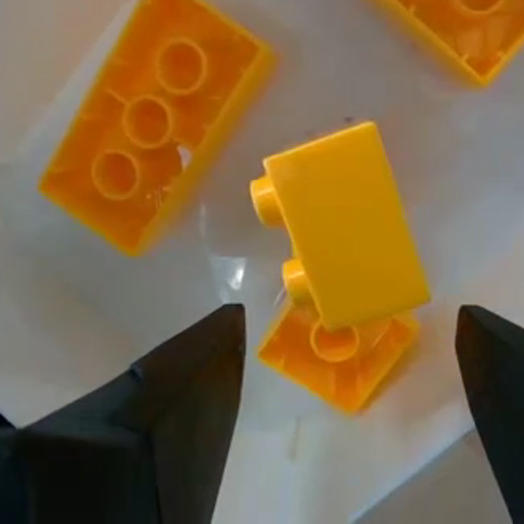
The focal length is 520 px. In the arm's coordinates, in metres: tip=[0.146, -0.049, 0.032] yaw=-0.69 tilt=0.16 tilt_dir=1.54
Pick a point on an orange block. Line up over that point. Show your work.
Orange block: pixel (338, 362)
Where the gripper would land: (360, 332)
Error right in the picture ≈ -0.007 m
Error up in the picture ≈ -0.024 m
Picture right, in the arm's axes = (cos(yaw), sin(yaw)) = (cos(-0.69), sin(-0.69)) = (0.771, -0.637)
Picture up, in the arm's axes = (-sin(yaw), cos(yaw)) = (0.637, 0.771)
Move = error right × picture right + error up × picture up = -0.007 × (0.771, -0.637) + (-0.024) × (0.637, 0.771) = (-0.021, -0.014) m
New position = tip + move = (0.146, -0.049) + (-0.021, -0.014) = (0.125, -0.063) m
Distance to move = √((-0.021)² + (-0.014)²) = 0.025 m
Lined up already (within 0.02 m)? 0.025 ≥ 0.02, so no
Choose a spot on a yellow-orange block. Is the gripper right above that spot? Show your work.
Yellow-orange block: pixel (187, 64)
Where the gripper would land: (360, 332)
Error right in the picture ≈ -0.044 m
Error up in the picture ≈ 0.058 m
Picture right, in the arm's axes = (cos(yaw), sin(yaw)) = (cos(-0.69), sin(-0.69)) = (0.771, -0.637)
Picture up, in the arm's axes = (-sin(yaw), cos(yaw)) = (0.637, 0.771)
Move = error right × picture right + error up × picture up = -0.044 × (0.771, -0.637) + 0.058 × (0.637, 0.771) = (0.003, 0.073) m
New position = tip + move = (0.146, -0.049) + (0.003, 0.073) = (0.149, 0.024) m
Distance to move = √(0.003² + 0.073²) = 0.073 m
Lined up (within 0.02 m)? 0.073 ≥ 0.02, so no
